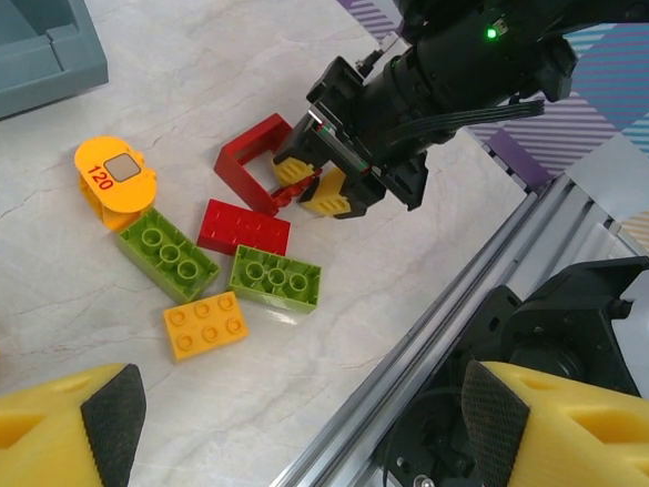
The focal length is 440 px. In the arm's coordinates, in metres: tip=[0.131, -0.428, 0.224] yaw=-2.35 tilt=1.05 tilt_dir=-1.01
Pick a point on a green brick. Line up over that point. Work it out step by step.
Green brick: pixel (169, 259)
Going straight down, the gripper lands at: (176, 452)
Offset right in the picture ≈ -0.023 m
Offset up in the picture ≈ 0.115 m
Picture right, in the arm's axes = (cos(yaw), sin(yaw)) = (cos(-2.35), sin(-2.35)) = (-0.703, -0.711)
Picture up, in the arm's axes = (-sin(yaw), cos(yaw)) = (0.711, -0.703)
Move = offset right · picture right + offset up · picture up = -0.023 · (-0.703, -0.711) + 0.115 · (0.711, -0.703) = (0.098, -0.064) m
New position = tip + move = (0.131, -0.428) + (0.098, -0.064) = (0.229, -0.492) m
Length of the move = √(0.098² + (-0.064)²) = 0.117 m
Lined up already (within 0.02 m)? 0.117 ≥ 0.02, so no
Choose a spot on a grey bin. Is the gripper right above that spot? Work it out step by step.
Grey bin: pixel (26, 48)
Going straight down, the gripper lands at: (176, 452)
Offset right in the picture ≈ -0.136 m
Offset up in the picture ≈ 0.223 m
Picture right, in the arm's axes = (cos(yaw), sin(yaw)) = (cos(-2.35), sin(-2.35)) = (-0.703, -0.711)
Picture up, in the arm's axes = (-sin(yaw), cos(yaw)) = (0.711, -0.703)
Move = offset right · picture right + offset up · picture up = -0.136 · (-0.703, -0.711) + 0.223 · (0.711, -0.703) = (0.254, -0.060) m
New position = tip + move = (0.131, -0.428) + (0.254, -0.060) = (0.385, -0.488) m
Length of the move = √(0.254² + (-0.060)²) = 0.261 m
Lined up (within 0.02 m)? 0.261 ≥ 0.02, so no
